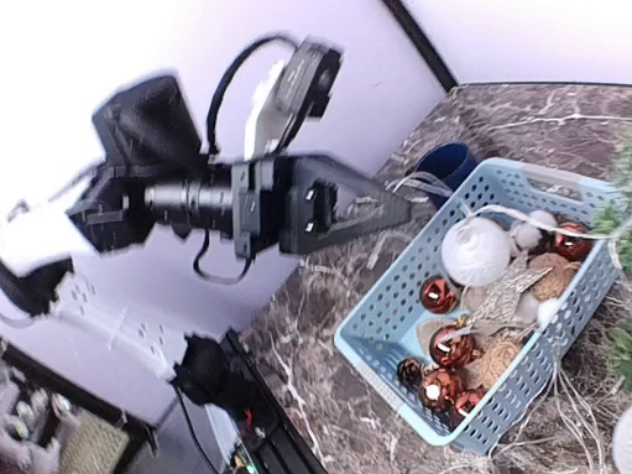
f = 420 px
1. the white woven ball at pixel (475, 248) how wide
4.8cm
2. Please report the distance between the lens and the white woven ball at pixel (475, 248).
28.7cm
